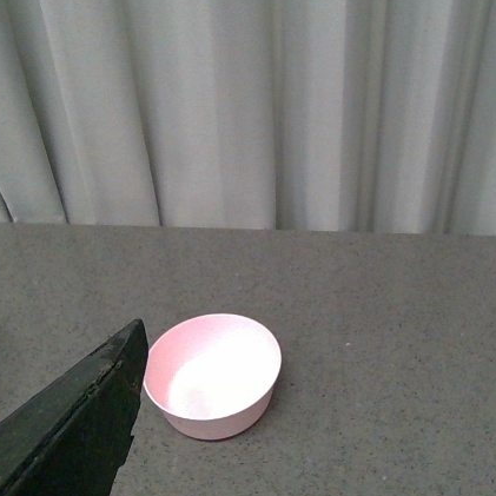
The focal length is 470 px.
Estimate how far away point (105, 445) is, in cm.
8.1
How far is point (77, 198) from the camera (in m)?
0.695
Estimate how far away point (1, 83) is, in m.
0.579
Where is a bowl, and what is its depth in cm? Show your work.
Position in the image: (211, 374)
Opposite edges: (189, 435), (229, 315)
Apparent size = √((229 - 189)² + (435 - 315)²) = 126 px
Actual size ≈ 12.0 cm
Depth = focal length × actual size / apparent size = 470 × 12.0 / 126 = 44.8 cm
